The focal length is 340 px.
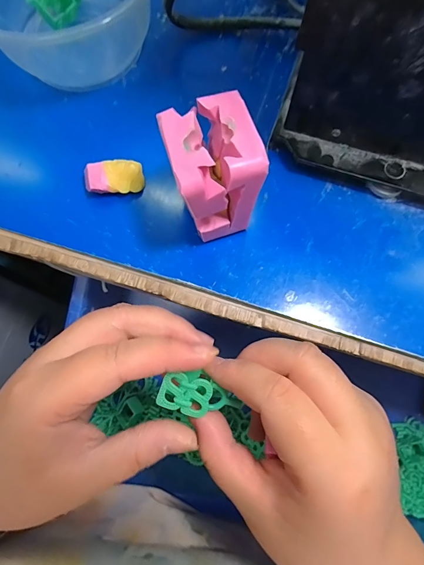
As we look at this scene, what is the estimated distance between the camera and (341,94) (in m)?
0.183

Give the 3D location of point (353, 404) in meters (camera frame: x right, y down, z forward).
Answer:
(0.056, 0.049, 0.136)

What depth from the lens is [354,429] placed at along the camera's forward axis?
5.19 inches

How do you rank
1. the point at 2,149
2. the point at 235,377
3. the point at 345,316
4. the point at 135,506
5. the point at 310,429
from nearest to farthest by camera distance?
the point at 310,429 → the point at 235,377 → the point at 345,316 → the point at 135,506 → the point at 2,149

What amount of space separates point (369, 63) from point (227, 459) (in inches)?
7.62

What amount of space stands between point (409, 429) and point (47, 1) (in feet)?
1.501

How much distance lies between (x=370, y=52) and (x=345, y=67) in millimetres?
14

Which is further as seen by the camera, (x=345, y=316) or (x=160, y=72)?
(x=160, y=72)

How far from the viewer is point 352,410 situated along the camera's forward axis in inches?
5.30

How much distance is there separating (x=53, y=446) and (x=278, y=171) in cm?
20.0

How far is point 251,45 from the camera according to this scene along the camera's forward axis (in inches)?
10.13

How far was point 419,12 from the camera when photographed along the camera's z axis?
0.132m

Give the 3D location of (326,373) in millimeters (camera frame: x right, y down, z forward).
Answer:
(47, 37, 140)

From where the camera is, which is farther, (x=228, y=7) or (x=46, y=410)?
(x=228, y=7)

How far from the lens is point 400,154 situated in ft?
0.683

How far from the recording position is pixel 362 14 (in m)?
0.139

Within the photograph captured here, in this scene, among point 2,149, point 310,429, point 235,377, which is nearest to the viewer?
point 310,429

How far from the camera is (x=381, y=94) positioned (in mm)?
176

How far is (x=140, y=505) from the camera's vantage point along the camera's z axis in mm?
248

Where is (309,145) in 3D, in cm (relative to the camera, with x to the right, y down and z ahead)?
(6.2, -8.7, 21.7)

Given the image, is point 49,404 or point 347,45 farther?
point 347,45

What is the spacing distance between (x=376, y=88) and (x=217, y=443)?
191 mm

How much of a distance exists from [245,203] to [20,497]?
16.6 cm
